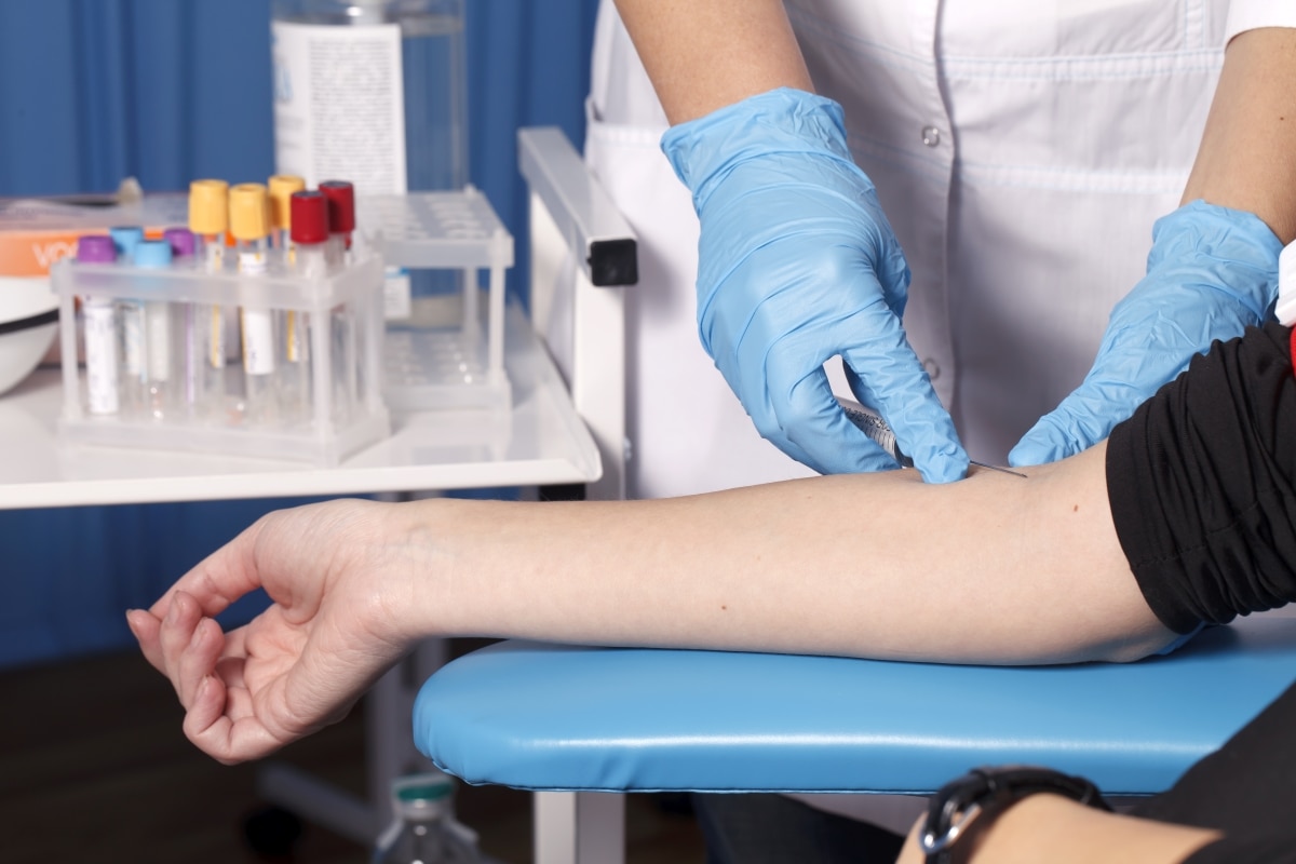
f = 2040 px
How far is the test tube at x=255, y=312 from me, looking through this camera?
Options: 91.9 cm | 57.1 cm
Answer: 91.9 cm
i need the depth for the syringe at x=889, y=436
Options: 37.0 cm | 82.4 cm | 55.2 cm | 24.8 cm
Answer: 82.4 cm
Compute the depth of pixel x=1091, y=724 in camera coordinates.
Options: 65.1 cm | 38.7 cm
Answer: 65.1 cm
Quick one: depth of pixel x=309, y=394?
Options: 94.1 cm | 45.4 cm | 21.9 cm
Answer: 94.1 cm
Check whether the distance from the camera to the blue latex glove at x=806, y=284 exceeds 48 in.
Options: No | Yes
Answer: No
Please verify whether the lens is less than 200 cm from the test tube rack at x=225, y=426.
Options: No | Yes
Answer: Yes
